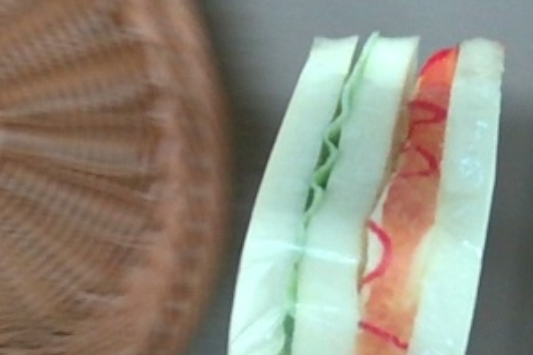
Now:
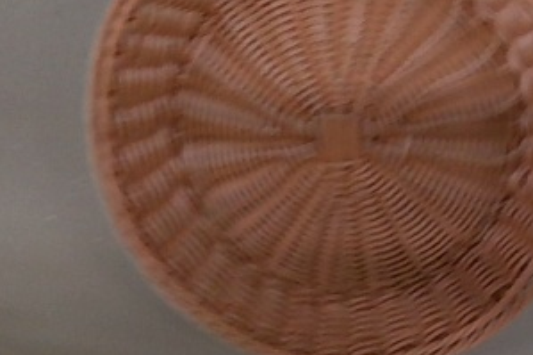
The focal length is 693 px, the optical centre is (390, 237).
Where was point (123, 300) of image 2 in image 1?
out of view
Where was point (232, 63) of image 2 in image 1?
out of view
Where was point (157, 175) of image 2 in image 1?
out of view
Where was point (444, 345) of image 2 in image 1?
out of view
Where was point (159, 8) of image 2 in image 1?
out of view
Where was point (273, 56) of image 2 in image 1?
out of view
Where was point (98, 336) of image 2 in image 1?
out of view
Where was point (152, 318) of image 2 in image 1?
out of view
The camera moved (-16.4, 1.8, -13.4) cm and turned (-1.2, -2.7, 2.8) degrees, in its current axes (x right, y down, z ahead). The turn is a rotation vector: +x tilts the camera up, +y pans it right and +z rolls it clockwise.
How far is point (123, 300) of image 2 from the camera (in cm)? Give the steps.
Same point in image 1: out of view, so can't triangulate
Estimated depth: about 50.3 cm
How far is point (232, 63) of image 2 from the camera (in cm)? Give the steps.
Same point in image 1: out of view, so can't triangulate
Estimated depth: about 42.3 cm
